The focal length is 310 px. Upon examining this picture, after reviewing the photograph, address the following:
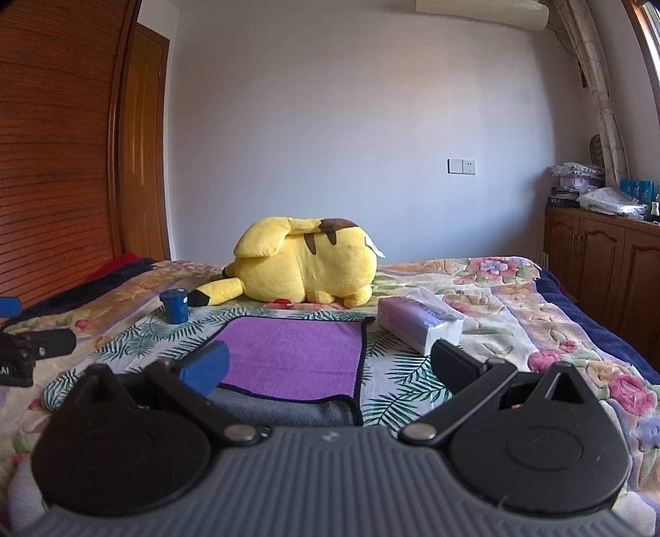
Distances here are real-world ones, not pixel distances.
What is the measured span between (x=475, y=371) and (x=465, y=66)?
1939 millimetres

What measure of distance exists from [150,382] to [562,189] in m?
1.921

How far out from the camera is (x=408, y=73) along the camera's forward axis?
57.35 inches

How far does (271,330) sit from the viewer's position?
1.875 feet

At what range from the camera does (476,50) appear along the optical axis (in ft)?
4.377

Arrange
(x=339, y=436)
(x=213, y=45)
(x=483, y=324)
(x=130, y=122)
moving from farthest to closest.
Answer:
(x=213, y=45) > (x=130, y=122) > (x=483, y=324) > (x=339, y=436)

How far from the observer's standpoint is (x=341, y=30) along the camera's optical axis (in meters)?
1.433

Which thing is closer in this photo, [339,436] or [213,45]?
[339,436]

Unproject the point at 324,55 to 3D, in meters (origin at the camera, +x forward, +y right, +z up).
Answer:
(1.497, -0.046, 1.282)

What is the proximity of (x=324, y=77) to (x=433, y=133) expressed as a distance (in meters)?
0.711

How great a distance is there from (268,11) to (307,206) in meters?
1.400

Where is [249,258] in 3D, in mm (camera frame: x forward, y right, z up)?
(755, -209, 32)

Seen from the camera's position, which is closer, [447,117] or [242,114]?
[447,117]

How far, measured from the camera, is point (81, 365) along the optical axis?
391 mm

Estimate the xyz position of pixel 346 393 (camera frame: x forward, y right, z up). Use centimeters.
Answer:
(38.3, 1.9, -16.1)

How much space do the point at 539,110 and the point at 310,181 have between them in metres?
1.513

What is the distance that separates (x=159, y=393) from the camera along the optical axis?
7.2 cm

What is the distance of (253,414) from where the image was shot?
0.323 meters

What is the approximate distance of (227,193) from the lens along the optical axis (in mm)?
1804

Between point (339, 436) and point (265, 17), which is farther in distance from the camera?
point (265, 17)

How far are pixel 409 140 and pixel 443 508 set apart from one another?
1.762 metres

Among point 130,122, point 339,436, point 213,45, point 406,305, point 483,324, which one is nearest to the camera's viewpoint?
point 339,436

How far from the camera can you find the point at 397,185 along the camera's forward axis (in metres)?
1.642
